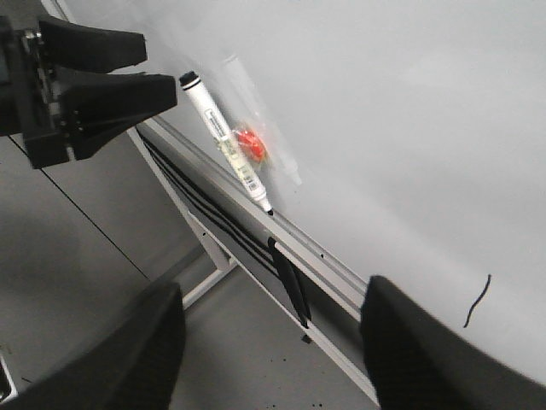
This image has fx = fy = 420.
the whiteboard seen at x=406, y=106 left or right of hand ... right
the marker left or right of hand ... left
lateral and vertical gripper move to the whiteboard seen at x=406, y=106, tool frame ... right by 5.4 centimetres; up by 4.5 centimetres
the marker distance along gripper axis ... 20.8 centimetres
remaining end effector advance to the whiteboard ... 7.6 centimetres
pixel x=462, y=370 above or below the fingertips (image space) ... below
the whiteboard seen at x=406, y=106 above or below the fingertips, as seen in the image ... above
